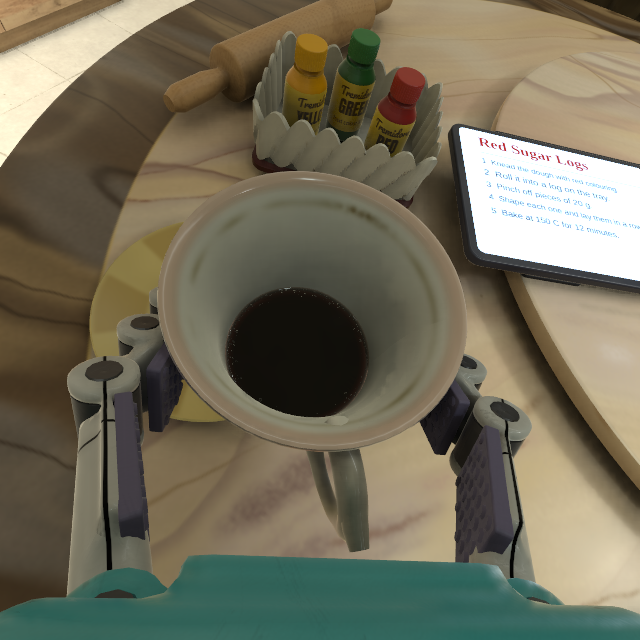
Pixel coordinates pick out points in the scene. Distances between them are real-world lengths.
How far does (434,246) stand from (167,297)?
0.090 metres

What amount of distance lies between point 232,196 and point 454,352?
89mm

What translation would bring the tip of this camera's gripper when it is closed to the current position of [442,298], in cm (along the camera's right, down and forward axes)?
(4.8, -0.8, -2.8)

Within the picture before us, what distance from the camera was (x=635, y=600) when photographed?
228mm

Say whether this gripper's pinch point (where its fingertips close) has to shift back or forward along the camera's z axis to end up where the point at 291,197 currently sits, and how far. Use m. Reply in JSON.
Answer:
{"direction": "back", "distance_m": 0.020}

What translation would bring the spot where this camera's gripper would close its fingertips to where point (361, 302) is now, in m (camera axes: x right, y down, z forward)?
(0.026, -0.009, 0.015)

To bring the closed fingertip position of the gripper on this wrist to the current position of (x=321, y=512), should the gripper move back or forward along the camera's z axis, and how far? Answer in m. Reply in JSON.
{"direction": "forward", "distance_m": 0.066}

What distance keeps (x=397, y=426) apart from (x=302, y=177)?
0.298 ft

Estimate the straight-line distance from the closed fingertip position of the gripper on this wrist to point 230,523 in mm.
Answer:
137

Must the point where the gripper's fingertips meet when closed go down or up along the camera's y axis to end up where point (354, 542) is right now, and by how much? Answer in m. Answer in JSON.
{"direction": "down", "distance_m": 0.054}

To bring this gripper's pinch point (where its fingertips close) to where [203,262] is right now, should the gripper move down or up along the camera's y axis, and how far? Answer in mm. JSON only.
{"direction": "up", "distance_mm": 20}

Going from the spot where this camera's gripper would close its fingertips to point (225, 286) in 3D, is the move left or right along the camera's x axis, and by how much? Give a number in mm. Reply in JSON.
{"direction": "left", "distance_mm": 30}

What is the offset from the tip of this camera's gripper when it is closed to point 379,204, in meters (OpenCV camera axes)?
(0.028, -0.044, -0.019)

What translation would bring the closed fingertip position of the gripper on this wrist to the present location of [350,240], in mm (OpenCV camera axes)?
(19, -33, -7)

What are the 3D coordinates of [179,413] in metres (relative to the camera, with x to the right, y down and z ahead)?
(-0.083, 0.055, 0.208)

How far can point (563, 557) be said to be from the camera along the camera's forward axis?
23.1 cm

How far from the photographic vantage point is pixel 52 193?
0.895ft

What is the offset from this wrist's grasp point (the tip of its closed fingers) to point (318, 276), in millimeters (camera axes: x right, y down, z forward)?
(5, -22, 18)

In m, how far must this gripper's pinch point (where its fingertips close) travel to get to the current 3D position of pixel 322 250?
0.032

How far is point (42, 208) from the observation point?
0.266 metres
